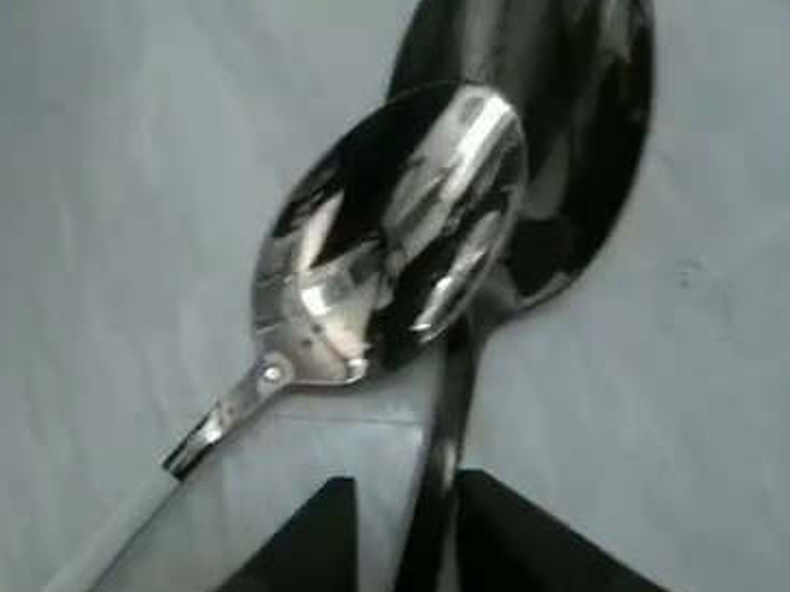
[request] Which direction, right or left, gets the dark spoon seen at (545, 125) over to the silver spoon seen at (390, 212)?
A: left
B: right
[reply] A
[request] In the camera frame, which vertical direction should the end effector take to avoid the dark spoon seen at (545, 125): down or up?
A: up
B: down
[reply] B
